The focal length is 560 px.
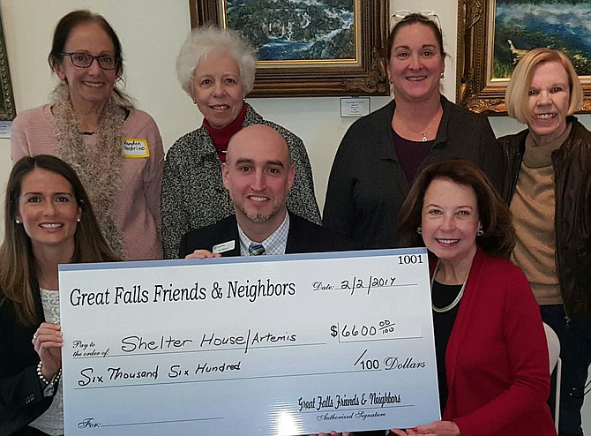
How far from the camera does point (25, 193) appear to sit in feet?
6.29

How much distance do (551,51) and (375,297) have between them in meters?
1.50

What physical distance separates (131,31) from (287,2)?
3.02ft

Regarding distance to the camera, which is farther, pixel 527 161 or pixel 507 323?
pixel 527 161

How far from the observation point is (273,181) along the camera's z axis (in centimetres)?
192

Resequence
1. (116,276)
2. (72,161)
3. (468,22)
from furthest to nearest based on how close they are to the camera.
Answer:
1. (468,22)
2. (72,161)
3. (116,276)

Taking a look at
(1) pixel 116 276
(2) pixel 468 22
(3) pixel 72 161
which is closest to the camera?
(1) pixel 116 276

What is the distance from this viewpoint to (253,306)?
167 centimetres

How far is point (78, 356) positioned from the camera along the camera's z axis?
5.33 feet

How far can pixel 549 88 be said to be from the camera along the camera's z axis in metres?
2.39

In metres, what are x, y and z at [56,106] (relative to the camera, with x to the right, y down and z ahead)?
(-1.03, -0.48, 2.40)

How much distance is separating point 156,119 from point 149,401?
6.85ft

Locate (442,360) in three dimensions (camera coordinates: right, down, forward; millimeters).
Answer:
(462, 448, 1758)

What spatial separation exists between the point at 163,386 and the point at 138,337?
0.16 meters

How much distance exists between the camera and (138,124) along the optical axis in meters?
2.50

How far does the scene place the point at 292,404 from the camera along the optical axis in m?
1.66

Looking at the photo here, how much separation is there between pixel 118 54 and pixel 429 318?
169 cm

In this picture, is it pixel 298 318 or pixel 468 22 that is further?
pixel 468 22

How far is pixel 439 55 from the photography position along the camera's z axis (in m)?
2.33

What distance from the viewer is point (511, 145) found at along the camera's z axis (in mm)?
2518

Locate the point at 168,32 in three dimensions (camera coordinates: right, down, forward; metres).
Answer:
(-0.73, -1.07, 3.23)

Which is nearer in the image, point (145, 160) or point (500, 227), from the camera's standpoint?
point (500, 227)

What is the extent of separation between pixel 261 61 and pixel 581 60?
181cm
